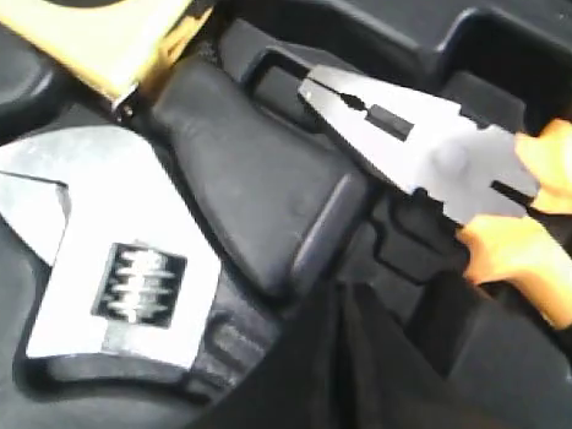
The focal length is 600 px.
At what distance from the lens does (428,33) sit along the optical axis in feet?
0.433

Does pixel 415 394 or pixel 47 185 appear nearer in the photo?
pixel 415 394

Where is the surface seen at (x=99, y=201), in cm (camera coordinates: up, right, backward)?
(0.3, -3.7, -12.5)

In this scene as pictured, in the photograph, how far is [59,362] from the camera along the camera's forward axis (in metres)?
0.124

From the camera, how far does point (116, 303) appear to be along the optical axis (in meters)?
0.122

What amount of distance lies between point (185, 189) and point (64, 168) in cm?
2.5

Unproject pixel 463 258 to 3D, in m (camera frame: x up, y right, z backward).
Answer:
(-0.010, 0.040, -0.136)

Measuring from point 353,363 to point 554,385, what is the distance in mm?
58

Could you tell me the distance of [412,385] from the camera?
8.0 centimetres

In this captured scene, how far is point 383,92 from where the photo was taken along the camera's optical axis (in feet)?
0.446

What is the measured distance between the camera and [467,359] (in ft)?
0.406

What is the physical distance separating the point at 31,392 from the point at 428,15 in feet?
0.371

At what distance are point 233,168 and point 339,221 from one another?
2.5cm

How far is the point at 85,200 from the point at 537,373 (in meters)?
0.098

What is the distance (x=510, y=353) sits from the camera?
12.4 cm

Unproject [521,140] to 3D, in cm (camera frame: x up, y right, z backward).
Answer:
(1.7, 5.4, -13.4)

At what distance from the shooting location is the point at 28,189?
4.99 inches

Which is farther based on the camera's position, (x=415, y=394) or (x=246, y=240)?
(x=246, y=240)

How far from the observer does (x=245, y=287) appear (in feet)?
0.408

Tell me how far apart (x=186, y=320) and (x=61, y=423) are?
0.095 ft

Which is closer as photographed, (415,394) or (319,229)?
(415,394)
